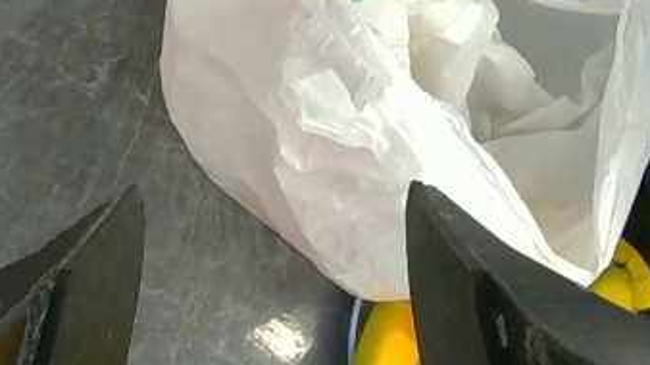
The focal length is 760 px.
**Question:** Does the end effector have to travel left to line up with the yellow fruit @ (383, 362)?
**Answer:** no

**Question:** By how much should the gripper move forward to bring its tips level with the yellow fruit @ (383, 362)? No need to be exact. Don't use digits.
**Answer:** eight centimetres

